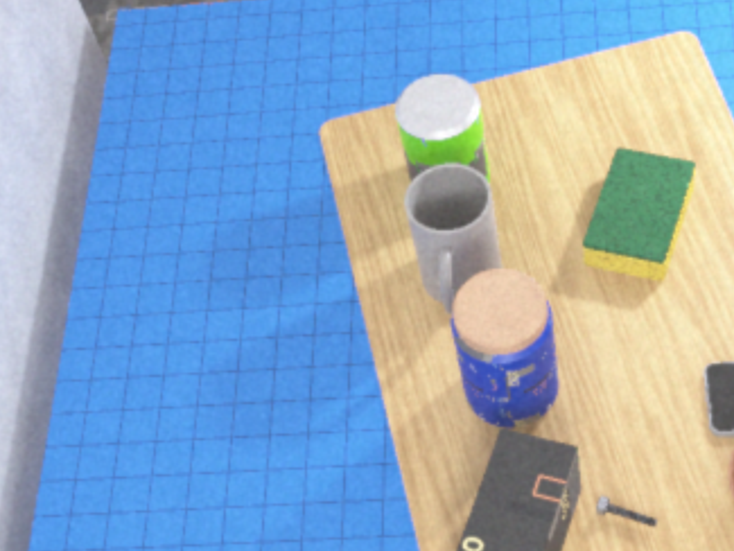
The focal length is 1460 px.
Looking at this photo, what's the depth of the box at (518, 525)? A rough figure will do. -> 1.1 meters
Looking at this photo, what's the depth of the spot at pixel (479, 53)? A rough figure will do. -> 1.5 meters
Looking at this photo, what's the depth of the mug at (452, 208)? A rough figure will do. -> 1.3 meters
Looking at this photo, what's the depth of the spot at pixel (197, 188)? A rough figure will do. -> 1.4 meters
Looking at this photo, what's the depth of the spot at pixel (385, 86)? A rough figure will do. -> 1.5 meters
